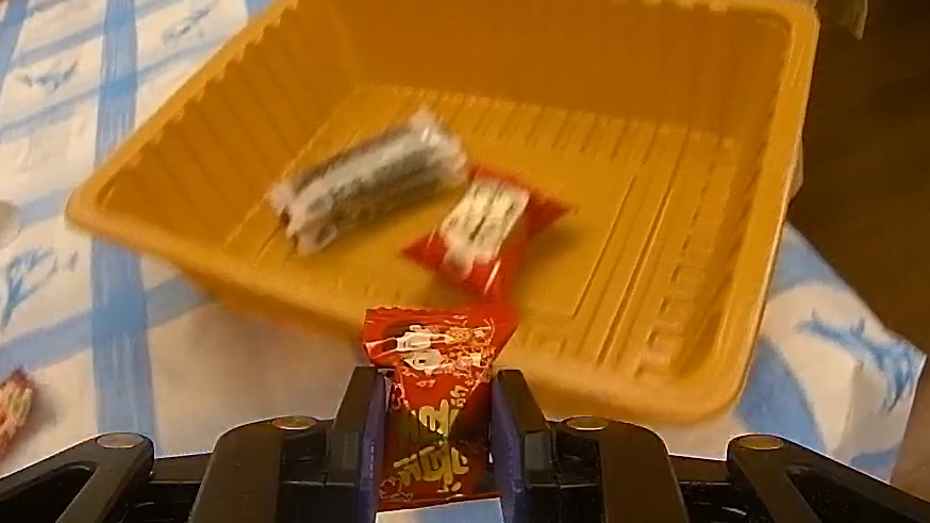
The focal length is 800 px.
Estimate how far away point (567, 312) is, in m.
0.311
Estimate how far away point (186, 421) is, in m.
0.308
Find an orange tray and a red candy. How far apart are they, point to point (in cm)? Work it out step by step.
Orange tray: pixel (642, 102), depth ≈ 37.7 cm
Red candy: pixel (477, 247), depth ≈ 31.1 cm
Difference in the image plane ≈ 10.7 cm
Depth difference = 37.7 - 31.1 = 6.6 cm
Total distance = sqrt(difference in the image plane^2 + depth difference^2) = sqrt(10.7^2 + 6.6^2) = 12.6 cm
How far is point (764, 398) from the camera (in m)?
0.264
